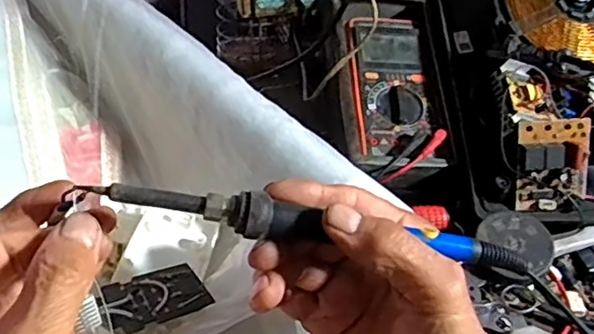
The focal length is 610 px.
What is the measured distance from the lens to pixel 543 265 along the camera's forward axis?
1.479ft

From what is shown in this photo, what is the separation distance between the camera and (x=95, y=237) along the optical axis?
0.262 metres

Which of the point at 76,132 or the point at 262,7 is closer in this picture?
the point at 76,132

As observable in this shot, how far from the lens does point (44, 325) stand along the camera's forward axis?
0.228 meters

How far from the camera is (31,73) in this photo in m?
0.482

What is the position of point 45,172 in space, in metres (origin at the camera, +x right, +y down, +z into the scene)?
(-0.177, 0.004, 0.425)

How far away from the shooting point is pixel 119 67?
18.61 inches

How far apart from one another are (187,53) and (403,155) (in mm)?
205

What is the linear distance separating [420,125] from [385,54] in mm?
88

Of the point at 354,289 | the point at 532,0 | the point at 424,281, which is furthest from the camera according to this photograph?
the point at 532,0

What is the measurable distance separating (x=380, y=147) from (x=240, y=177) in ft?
0.564

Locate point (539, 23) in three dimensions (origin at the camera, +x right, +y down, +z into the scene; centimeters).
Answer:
(23.1, -13.7, 57.7)

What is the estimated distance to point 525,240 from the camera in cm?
45.9

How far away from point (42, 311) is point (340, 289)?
0.150 m

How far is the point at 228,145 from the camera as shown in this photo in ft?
1.360

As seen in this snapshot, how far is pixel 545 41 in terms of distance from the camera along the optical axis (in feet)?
1.881

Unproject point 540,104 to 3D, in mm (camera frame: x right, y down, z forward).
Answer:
(205, -53, 510)

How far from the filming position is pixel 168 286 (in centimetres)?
37.0

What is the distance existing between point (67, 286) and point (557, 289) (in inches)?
15.30

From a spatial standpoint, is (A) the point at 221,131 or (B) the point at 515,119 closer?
(A) the point at 221,131

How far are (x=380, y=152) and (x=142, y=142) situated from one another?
206 millimetres

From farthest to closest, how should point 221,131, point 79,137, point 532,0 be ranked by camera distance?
point 532,0 → point 79,137 → point 221,131

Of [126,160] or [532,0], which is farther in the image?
[532,0]
